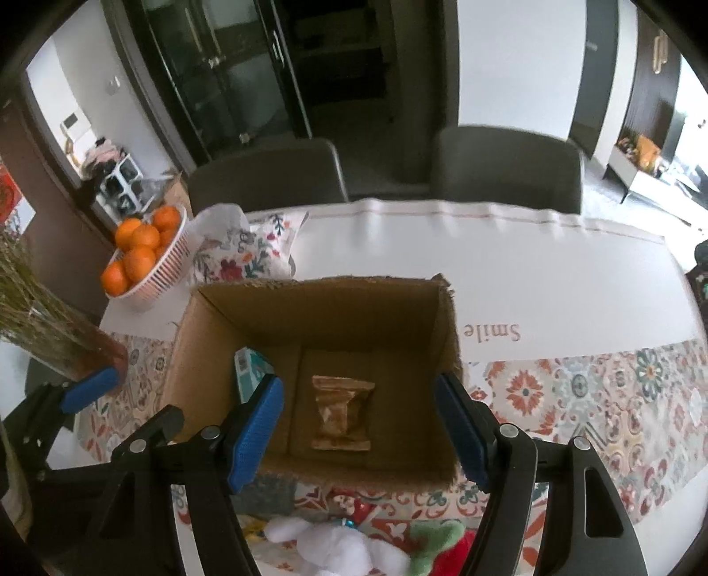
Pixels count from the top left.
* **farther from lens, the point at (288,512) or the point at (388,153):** the point at (388,153)
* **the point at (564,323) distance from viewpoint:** 307 millimetres
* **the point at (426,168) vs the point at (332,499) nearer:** the point at (332,499)
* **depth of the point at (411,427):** 274 millimetres
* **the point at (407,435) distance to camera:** 270 millimetres
